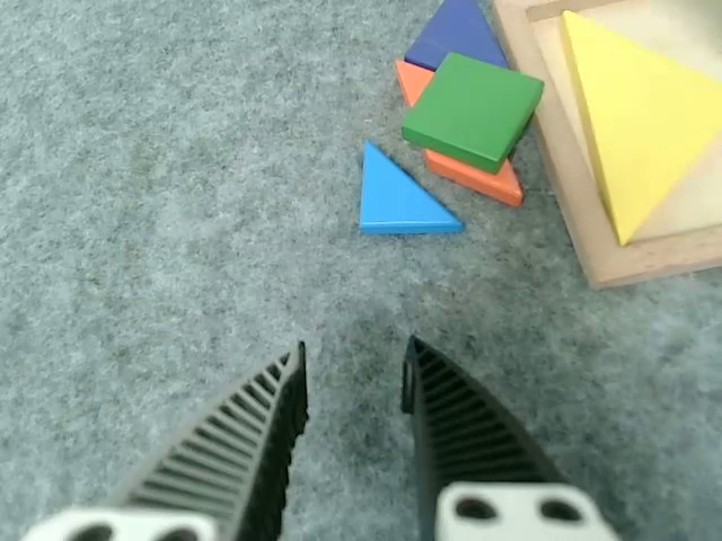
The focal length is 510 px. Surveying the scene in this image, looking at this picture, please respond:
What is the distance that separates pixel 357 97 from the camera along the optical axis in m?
0.180

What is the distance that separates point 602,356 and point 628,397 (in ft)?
0.040

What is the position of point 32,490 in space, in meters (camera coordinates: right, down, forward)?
(-0.091, 0.065, 0.148)

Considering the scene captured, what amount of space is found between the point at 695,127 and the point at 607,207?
0.038m

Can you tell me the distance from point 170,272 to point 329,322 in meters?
0.055

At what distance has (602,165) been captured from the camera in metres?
0.150

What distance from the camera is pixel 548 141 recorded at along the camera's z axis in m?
0.155

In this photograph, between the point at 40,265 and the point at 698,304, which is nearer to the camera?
the point at 698,304

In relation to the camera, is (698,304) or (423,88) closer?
(698,304)

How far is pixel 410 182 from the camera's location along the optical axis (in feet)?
0.540

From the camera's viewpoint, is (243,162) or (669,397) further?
(243,162)

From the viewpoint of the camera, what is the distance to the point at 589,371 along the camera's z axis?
0.142m

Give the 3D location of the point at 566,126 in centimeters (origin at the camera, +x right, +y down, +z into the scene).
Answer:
(6.6, -4.2, 15.5)

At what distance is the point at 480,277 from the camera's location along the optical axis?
0.506 feet

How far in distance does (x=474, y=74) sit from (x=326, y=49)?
0.176 feet

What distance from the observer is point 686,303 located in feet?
0.473

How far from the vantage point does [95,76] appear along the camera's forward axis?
198 mm

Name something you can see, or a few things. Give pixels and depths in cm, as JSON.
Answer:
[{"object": "dark blue triangle", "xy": [457, 34], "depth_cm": 18.4}, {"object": "light blue triangle", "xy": [399, 203], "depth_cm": 16.1}, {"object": "green square", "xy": [474, 111], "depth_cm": 16.3}]
